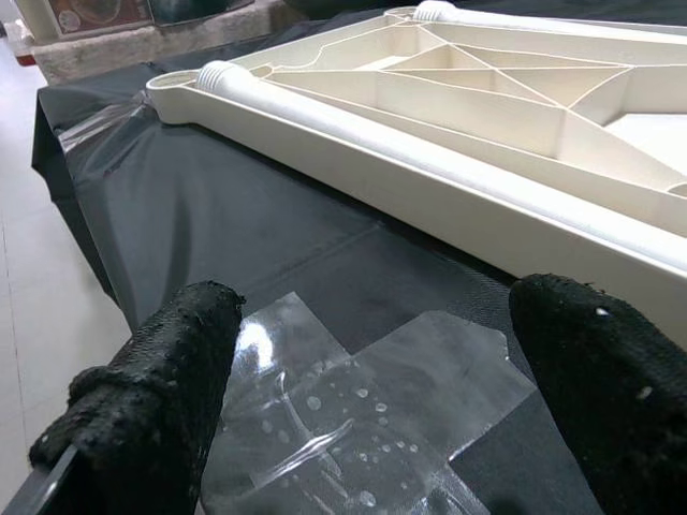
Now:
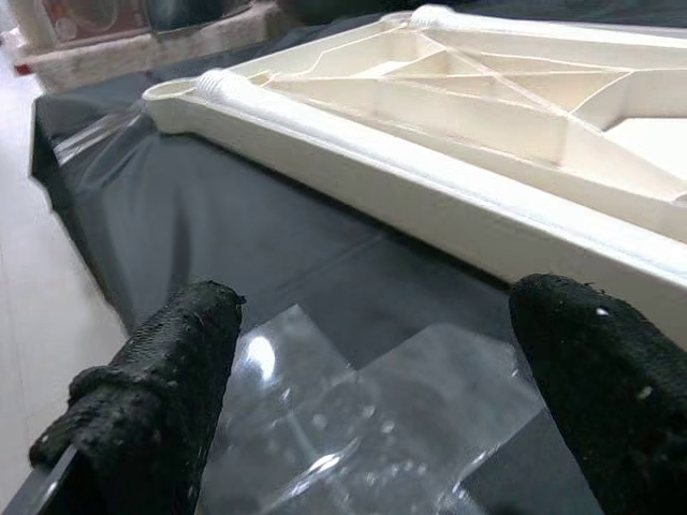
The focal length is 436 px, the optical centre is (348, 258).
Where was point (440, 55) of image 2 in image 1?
[441, 49]
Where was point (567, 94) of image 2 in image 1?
[567, 89]
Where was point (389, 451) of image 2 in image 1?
[381, 431]
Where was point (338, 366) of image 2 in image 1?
[333, 351]
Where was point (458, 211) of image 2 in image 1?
[455, 201]
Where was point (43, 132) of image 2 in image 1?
[45, 122]
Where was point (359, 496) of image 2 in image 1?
[351, 473]
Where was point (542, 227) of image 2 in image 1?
[537, 217]
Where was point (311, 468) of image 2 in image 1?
[305, 447]
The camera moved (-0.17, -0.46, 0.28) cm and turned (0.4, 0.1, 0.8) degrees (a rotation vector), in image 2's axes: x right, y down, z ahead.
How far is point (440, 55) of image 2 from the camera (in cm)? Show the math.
Same point in image 1: (441, 49)
Lens distortion: small
Corrected for the turn = (441, 49) rotated by (-0.4, -0.1, -0.8) degrees = (437, 52)
Disparity in x = 437 - 440 = -3 px, too small to triangulate
Depth ≈ 39.4 cm
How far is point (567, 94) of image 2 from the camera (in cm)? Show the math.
Same point in image 1: (567, 89)
Lens distortion: small
Corrected for the turn = (567, 89) rotated by (-0.4, -0.1, -0.8) degrees = (563, 90)
Disparity in x = 563 - 567 = -4 px, too small to triangulate
Depth ≈ 31.9 cm
